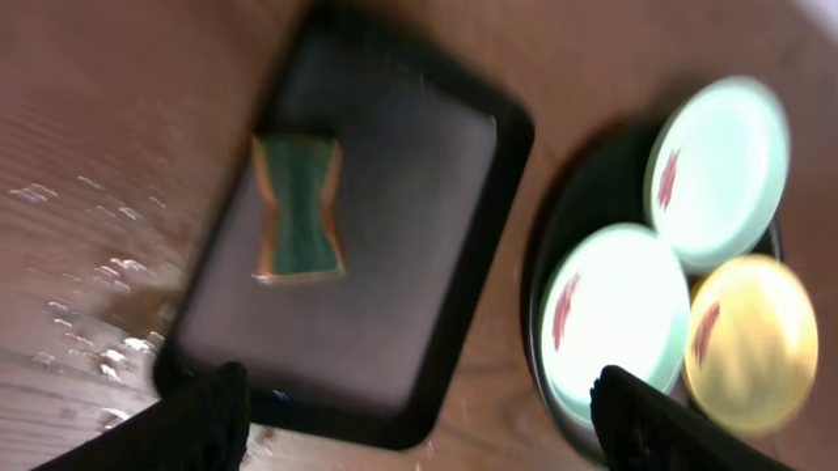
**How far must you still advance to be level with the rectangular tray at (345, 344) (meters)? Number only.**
0.175

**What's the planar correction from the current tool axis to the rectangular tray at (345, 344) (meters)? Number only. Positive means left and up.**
+0.056, -0.137

